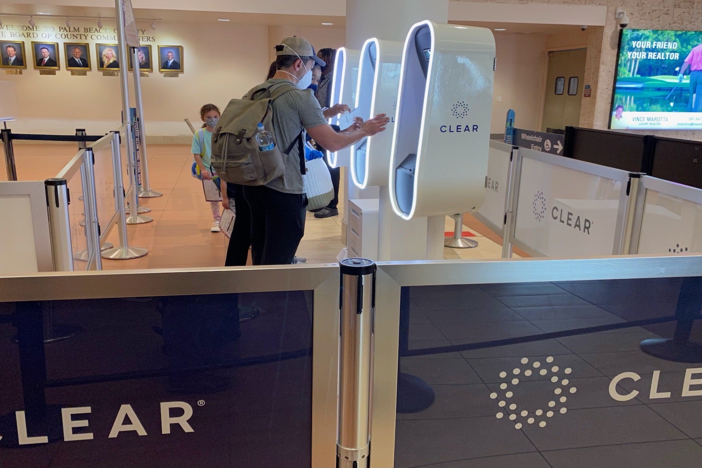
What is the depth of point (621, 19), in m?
10.875
